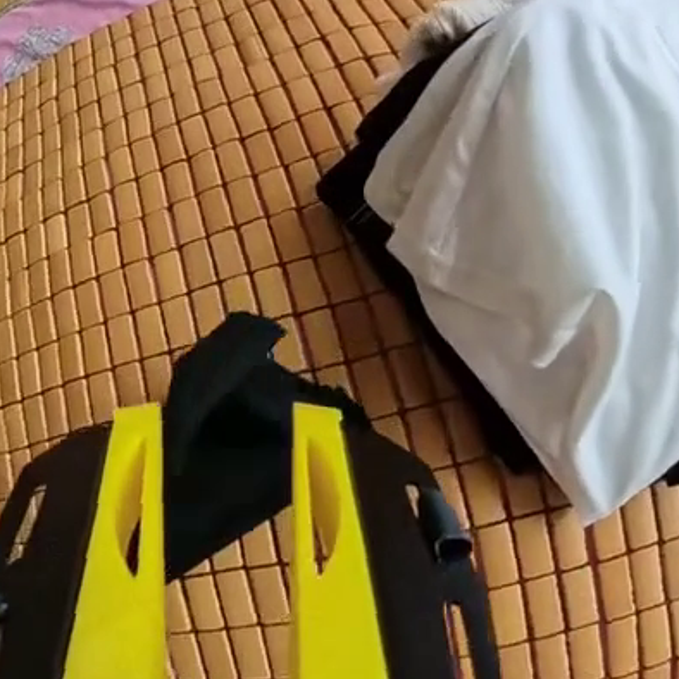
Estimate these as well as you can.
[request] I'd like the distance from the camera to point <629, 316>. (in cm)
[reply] 18.2 cm.
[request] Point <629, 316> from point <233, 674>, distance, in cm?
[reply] 29.4 cm.
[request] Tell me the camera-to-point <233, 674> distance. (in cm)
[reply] 25.4 cm.
